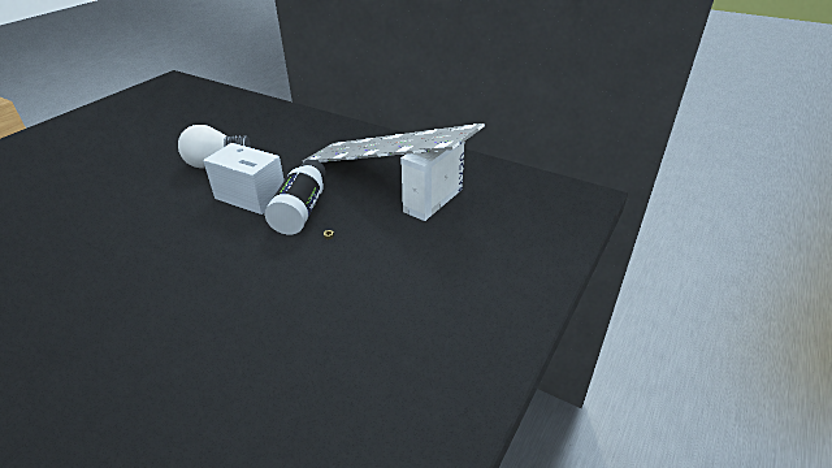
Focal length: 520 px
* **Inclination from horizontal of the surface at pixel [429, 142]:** 22 degrees
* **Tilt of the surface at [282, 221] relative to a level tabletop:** 90 degrees
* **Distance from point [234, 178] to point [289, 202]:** 9 cm
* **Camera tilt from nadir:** 52 degrees
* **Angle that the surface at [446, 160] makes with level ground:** 89 degrees
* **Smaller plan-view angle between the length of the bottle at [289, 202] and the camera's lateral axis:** 81 degrees
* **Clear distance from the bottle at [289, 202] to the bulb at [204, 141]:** 8 cm
